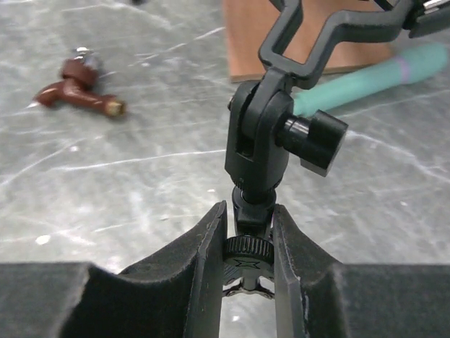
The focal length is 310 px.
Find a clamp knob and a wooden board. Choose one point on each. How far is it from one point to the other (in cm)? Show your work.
Clamp knob: pixel (310, 137), depth ≈ 9.6 cm
Wooden board: pixel (251, 14), depth ≈ 44.3 cm
Gap in the image plane ≈ 21.5 cm
Depth gap = 44.3 - 9.6 = 34.7 cm
Straight-line distance = sqrt(gap in the image plane^2 + depth gap^2) = sqrt(21.5^2 + 34.7^2) = 40.8 cm
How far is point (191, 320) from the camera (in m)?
0.072
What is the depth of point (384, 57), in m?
0.423
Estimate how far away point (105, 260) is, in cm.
32.1
